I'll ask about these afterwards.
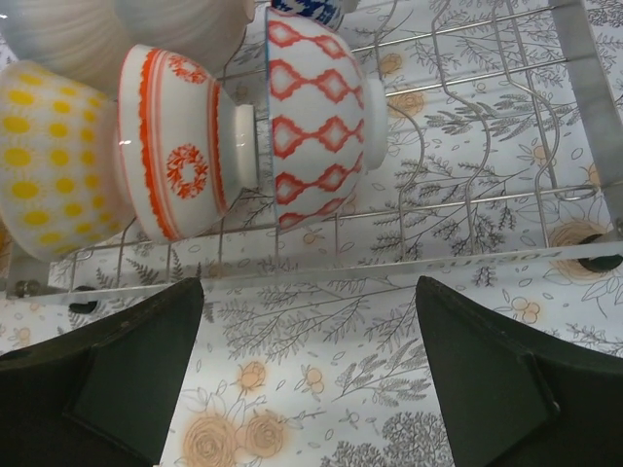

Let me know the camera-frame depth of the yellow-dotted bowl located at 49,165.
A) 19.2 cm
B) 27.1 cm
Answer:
A
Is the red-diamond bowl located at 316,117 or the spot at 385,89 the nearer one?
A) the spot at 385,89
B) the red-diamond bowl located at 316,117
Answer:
B
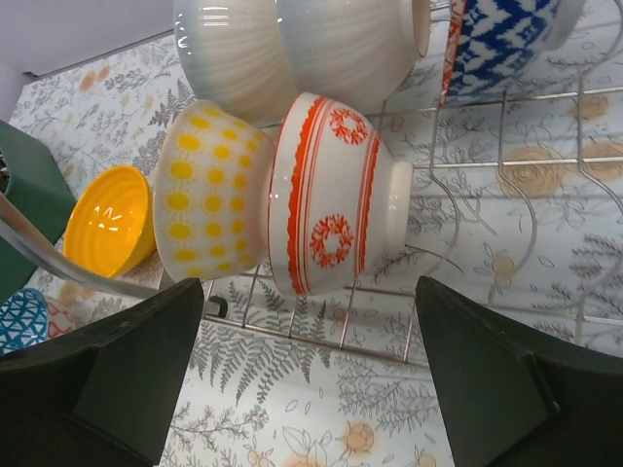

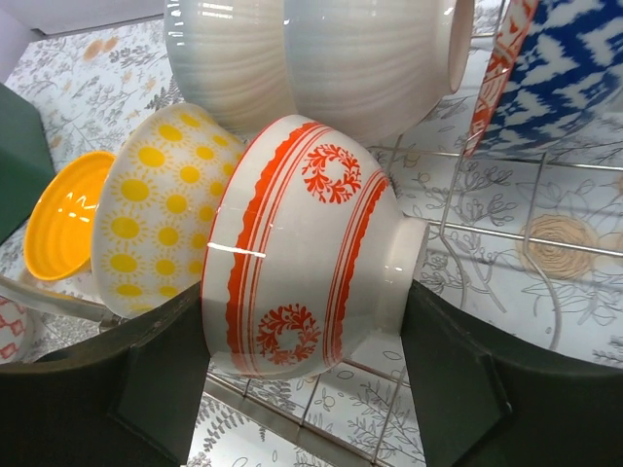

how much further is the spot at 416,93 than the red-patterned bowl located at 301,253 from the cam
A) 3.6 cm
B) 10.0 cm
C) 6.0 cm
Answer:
C
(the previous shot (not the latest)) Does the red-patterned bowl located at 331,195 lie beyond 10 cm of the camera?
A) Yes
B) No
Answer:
A
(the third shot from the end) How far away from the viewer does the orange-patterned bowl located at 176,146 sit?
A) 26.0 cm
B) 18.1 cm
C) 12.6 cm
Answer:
B
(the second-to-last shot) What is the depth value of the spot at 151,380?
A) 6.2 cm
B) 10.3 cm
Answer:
B
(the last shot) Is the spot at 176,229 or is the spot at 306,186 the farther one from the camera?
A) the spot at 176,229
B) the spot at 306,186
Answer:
A
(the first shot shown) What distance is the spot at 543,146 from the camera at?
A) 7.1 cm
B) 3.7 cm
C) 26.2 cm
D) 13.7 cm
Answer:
C
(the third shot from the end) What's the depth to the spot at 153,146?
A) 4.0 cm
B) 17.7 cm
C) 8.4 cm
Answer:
B
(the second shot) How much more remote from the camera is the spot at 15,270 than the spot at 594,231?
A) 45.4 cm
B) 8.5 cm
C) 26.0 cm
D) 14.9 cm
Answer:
C
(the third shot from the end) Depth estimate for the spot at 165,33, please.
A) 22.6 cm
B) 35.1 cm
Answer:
A
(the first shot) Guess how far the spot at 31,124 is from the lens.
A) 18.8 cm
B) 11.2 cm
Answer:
A
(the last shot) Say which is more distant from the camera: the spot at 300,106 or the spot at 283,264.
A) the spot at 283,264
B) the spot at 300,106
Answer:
B
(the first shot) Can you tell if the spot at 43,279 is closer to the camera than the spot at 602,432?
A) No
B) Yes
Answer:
A
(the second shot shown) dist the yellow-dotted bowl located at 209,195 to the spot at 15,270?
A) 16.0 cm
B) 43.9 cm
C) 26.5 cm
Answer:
B
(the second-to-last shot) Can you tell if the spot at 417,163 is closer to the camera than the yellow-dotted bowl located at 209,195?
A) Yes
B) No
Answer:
B
